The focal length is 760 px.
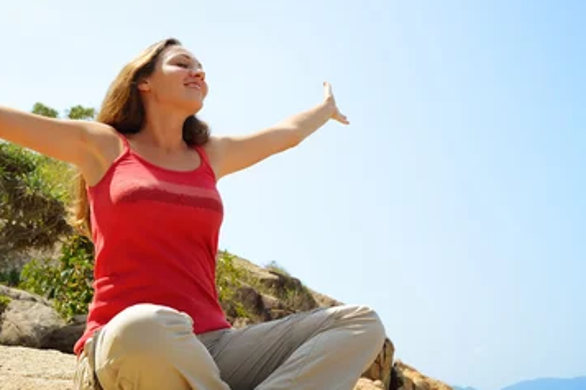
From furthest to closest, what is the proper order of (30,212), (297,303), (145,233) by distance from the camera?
(297,303), (30,212), (145,233)

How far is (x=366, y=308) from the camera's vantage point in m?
3.07

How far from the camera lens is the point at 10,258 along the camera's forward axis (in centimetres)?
1781

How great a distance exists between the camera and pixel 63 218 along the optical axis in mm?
14503

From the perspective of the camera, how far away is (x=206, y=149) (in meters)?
3.68

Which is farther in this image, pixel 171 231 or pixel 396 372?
pixel 396 372

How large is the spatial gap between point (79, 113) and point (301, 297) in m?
13.8

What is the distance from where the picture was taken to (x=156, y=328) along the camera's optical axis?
8.19 feet

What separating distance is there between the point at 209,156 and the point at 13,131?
3.12 ft

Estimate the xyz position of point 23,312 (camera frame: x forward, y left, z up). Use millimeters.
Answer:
(12178, 4389, -1914)

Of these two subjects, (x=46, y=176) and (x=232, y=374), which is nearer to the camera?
(x=232, y=374)

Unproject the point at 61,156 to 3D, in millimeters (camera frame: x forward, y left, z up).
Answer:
(3246, 1004, 167)

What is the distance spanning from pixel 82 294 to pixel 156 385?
10966 millimetres

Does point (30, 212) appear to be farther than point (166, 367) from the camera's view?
Yes

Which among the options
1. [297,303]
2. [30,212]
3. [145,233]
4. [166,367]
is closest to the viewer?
[166,367]

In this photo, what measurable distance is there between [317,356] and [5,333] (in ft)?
33.3

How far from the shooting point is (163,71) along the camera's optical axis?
3546 millimetres

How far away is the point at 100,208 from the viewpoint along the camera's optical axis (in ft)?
10.5

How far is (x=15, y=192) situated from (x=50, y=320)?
3080mm

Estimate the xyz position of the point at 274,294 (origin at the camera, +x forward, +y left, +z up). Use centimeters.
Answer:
(1948, 47, -254)

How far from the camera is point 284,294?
19.8 metres

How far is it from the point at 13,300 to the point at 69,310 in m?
1.06

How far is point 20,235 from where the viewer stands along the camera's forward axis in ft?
47.0
